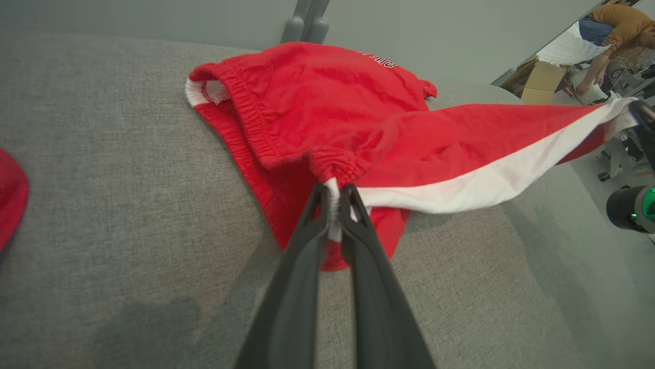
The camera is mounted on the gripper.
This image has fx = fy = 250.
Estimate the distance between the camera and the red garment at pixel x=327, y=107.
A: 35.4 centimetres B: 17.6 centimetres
B
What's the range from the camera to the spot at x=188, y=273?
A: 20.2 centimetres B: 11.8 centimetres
B
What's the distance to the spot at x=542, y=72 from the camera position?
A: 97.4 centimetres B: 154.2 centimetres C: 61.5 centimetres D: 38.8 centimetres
A
